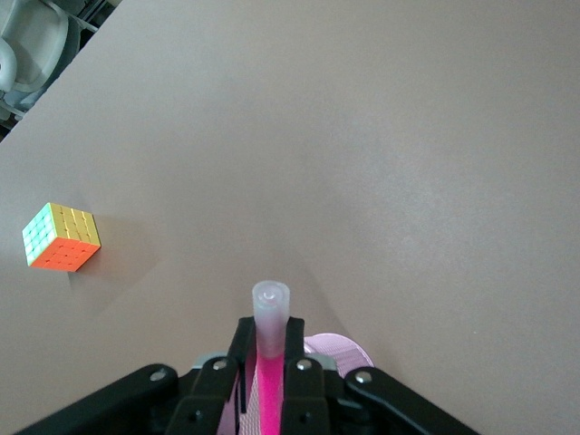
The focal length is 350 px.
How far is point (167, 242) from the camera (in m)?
0.407
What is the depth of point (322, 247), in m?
0.314
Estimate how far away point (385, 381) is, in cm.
10.9
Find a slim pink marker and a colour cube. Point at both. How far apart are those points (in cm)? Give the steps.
Slim pink marker: at (270, 294), depth ≈ 14.5 cm
Colour cube: at (61, 237), depth ≈ 41.7 cm
Offset across the image ≈ 26.8 cm
Depth offset = 41.7 - 14.5 = 27.2 cm
Total distance = sqrt(offset across the image^2 + depth offset^2) = sqrt(26.8^2 + 27.2^2) = 38.2 cm
